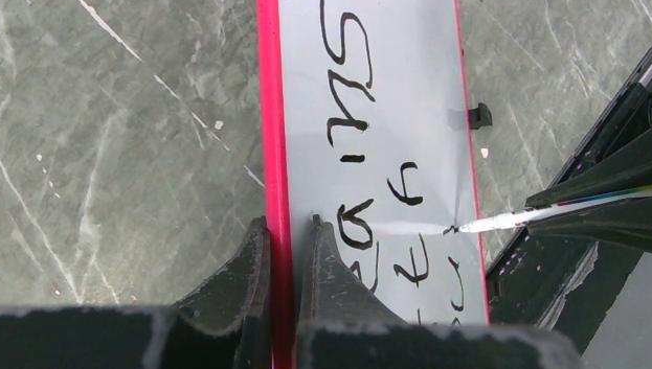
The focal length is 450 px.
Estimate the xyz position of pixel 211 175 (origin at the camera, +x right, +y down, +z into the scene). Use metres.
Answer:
(-0.088, -0.007, 0.346)

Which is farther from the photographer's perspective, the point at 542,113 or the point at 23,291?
the point at 542,113

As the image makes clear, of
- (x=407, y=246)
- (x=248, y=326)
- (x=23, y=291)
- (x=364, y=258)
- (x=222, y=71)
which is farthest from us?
(x=222, y=71)

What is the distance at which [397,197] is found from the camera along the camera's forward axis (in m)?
0.218

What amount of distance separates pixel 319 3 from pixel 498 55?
0.331 metres

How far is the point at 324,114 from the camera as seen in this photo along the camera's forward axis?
162mm

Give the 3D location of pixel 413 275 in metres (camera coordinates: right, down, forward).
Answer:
(0.044, 0.046, 0.230)

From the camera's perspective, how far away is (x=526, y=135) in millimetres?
443

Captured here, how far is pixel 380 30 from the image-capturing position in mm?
223

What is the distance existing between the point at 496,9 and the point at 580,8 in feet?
0.363

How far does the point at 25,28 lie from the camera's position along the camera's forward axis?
0.316 meters

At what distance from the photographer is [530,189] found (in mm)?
437

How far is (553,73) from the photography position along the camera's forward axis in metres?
0.463

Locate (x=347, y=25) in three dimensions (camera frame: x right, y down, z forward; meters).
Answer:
(0.009, -0.067, 0.188)

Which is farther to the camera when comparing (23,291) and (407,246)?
(23,291)

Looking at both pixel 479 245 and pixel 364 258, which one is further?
pixel 479 245

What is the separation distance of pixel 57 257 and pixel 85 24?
0.563 feet

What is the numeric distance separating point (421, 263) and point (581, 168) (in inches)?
12.02

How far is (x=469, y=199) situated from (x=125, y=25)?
29.9cm

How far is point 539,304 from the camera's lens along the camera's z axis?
0.422 meters

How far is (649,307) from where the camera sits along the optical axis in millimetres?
462

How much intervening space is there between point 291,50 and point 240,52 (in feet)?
0.767

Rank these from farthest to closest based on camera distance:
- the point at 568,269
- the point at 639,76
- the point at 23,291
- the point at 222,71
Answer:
the point at 639,76
the point at 568,269
the point at 222,71
the point at 23,291
